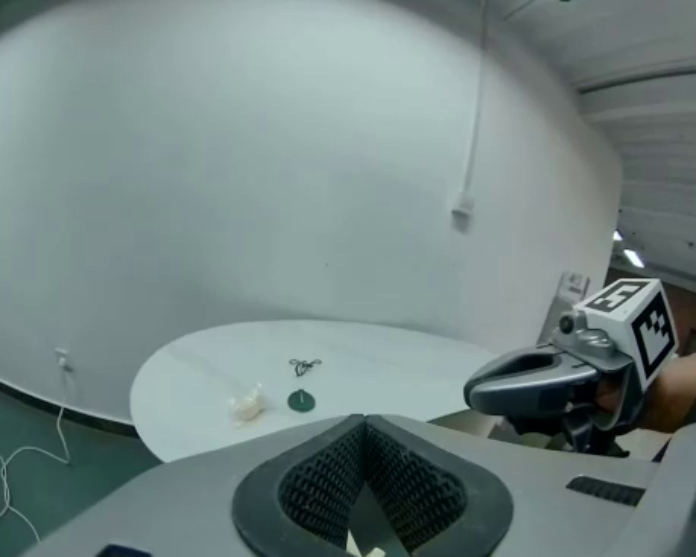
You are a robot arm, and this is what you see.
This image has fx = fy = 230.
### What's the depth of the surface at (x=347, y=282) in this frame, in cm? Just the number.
90.6

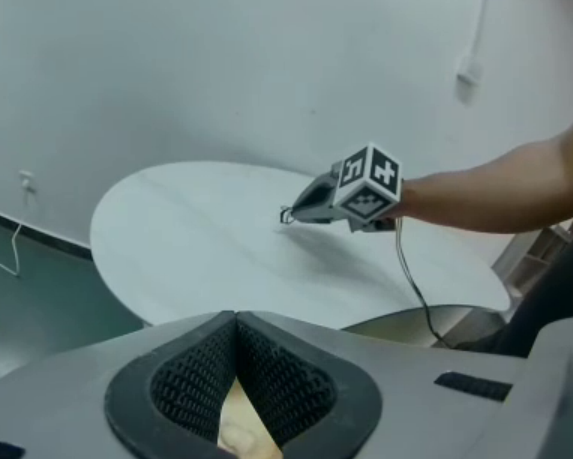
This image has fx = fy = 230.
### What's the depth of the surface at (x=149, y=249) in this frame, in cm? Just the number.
30.1

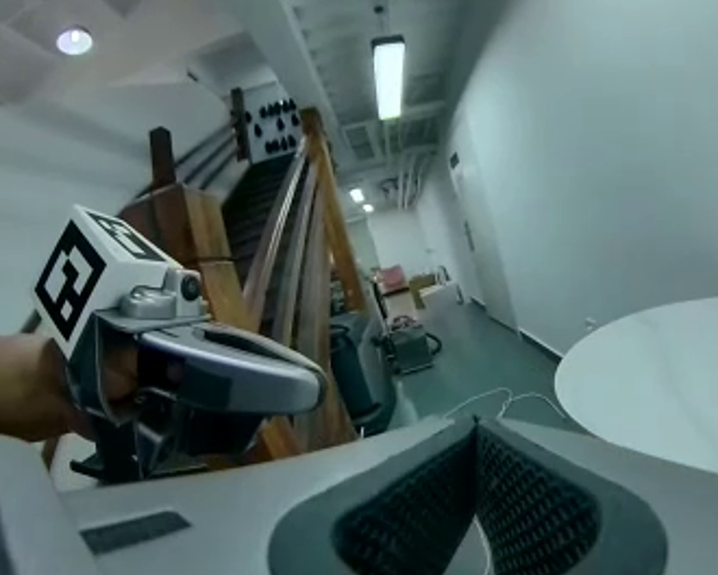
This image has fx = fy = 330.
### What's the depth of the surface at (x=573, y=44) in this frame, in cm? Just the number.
87.7

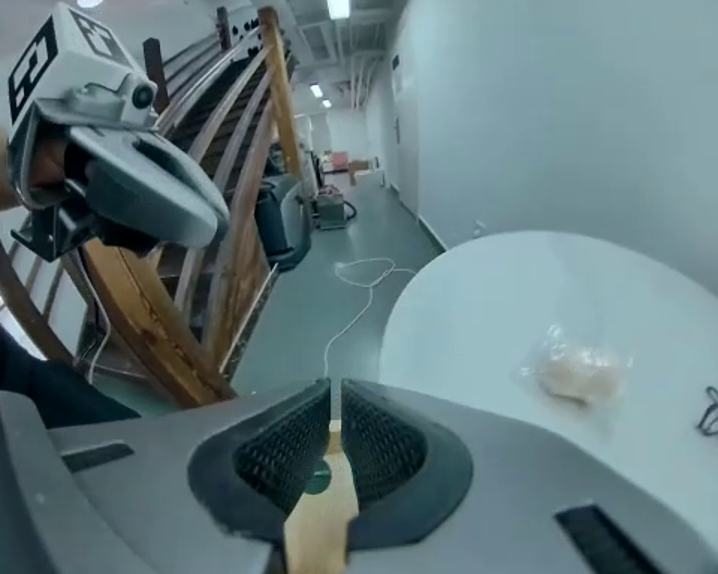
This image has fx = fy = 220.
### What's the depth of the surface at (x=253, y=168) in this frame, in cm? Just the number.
135.2

